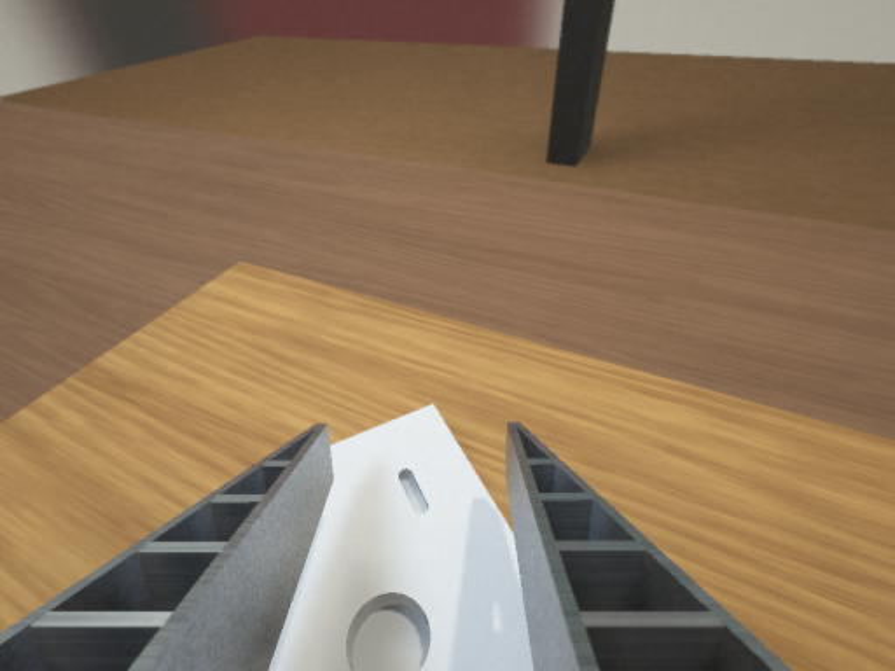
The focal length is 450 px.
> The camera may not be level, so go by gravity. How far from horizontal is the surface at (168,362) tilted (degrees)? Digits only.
0
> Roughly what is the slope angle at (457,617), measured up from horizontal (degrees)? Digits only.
0
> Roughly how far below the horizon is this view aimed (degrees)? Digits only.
41
